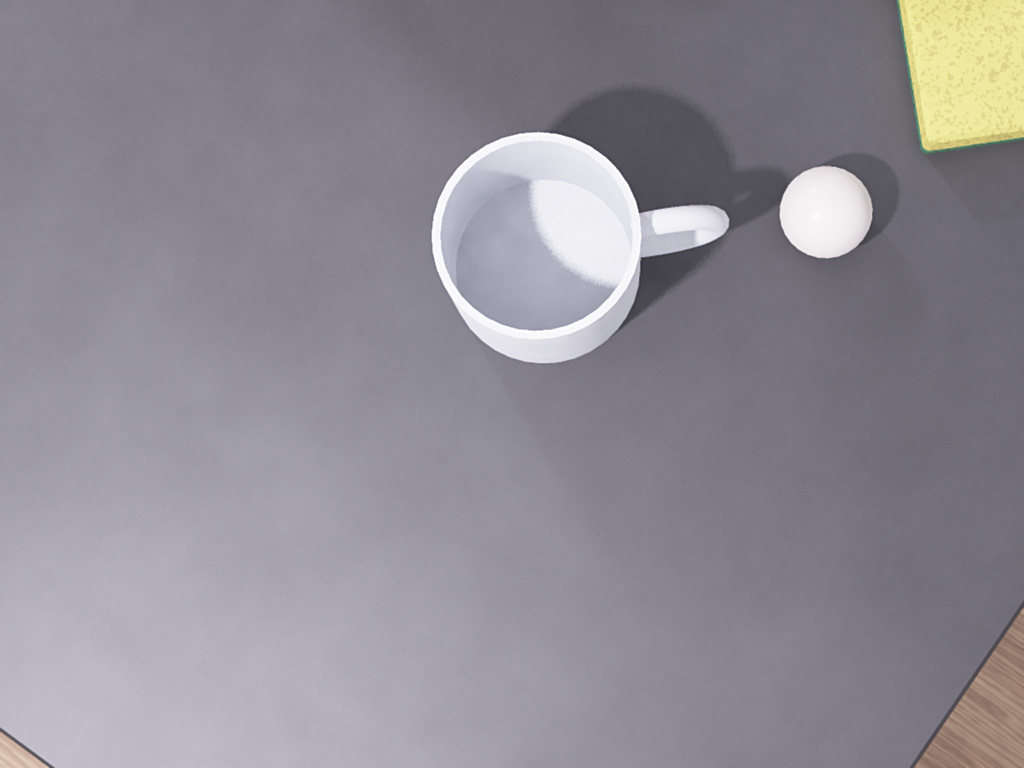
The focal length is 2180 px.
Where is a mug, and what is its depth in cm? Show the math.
Location: (551, 245)
Endpoints: (485, 146), (631, 306)
Span in pixels = sqrt((631 - 485)^2 + (306 - 146)^2) = 217 px
True span ≈ 9.1 cm
Depth = focal length * true span / span in pixels = 2180 * 9.1 / 217 = 91.4 cm
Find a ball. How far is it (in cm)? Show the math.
Location: (826, 212)
Endpoints: (780, 212), (871, 212)
Span in pixels = 871 - 780 = 91 px
True span ≈ 3.7 cm
Depth = focal length * true span / span in pixels = 2180 * 3.7 / 91 = 88.6 cm
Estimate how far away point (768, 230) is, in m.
0.927
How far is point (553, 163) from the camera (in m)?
0.894
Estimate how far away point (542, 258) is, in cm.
92.7
